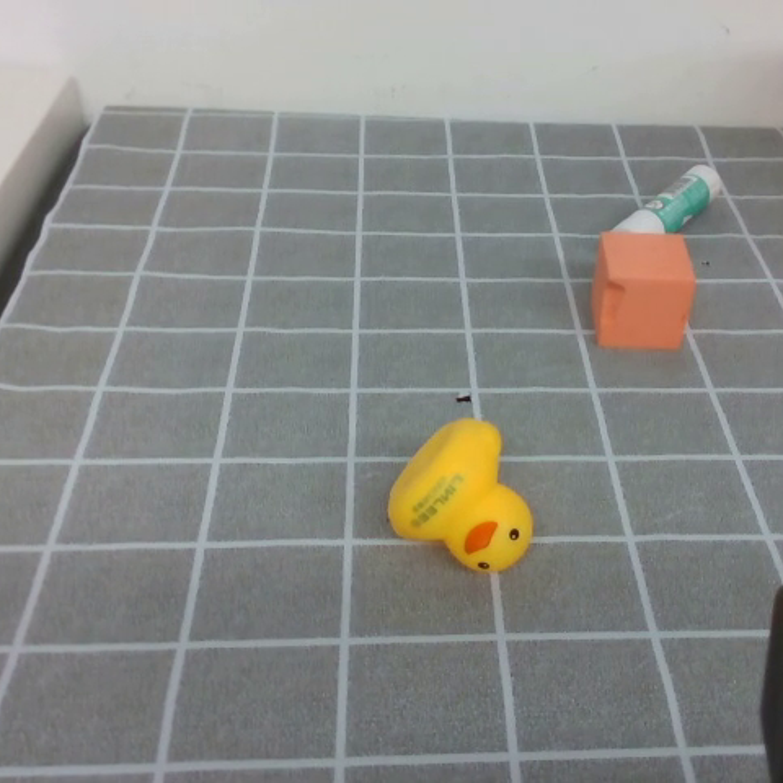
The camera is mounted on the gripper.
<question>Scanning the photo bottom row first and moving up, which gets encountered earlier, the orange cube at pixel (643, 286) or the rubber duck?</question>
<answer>The rubber duck.</answer>
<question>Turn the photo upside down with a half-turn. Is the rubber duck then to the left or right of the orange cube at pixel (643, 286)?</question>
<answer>Right.</answer>
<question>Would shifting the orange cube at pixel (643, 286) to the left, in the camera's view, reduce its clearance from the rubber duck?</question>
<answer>Yes.</answer>
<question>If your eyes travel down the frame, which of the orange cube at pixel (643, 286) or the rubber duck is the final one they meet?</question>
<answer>The rubber duck.</answer>
